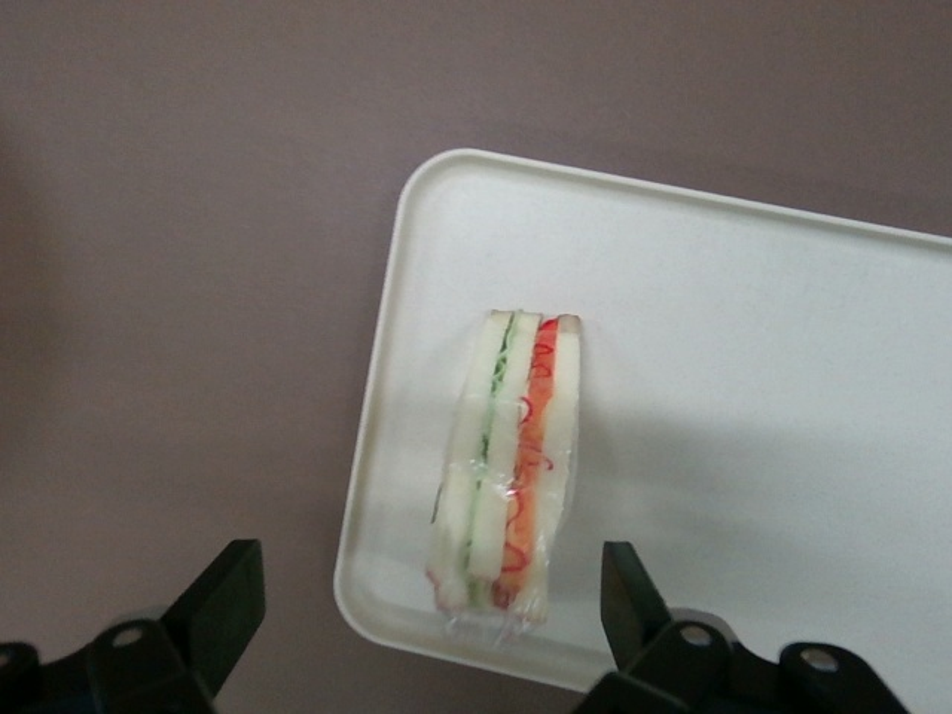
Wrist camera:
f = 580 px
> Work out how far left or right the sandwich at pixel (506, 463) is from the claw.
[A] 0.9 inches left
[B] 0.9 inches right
B
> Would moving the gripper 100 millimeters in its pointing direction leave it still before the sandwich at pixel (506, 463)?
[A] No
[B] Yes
A
